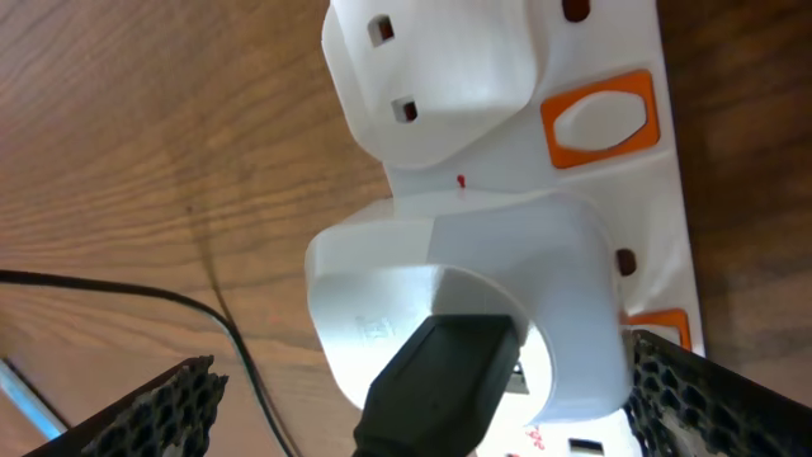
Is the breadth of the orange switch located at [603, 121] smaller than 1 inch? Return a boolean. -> True
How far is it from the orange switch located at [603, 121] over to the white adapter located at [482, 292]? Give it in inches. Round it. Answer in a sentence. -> The white adapter located at [482, 292] lies at a distance from the orange switch located at [603, 121] of about 2 inches.
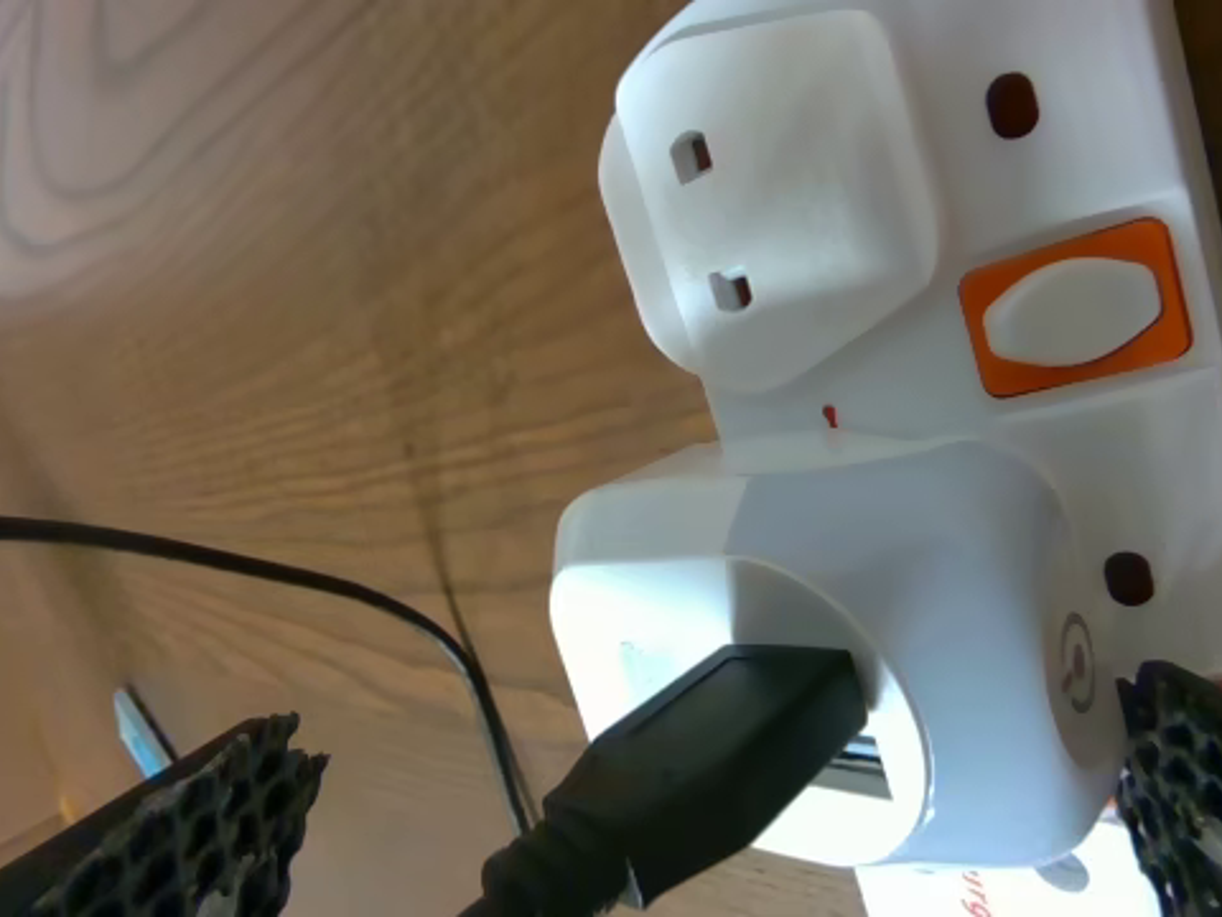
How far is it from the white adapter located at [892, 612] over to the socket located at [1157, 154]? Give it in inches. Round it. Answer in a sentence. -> The socket located at [1157, 154] lies at a distance from the white adapter located at [892, 612] of about 2 inches.
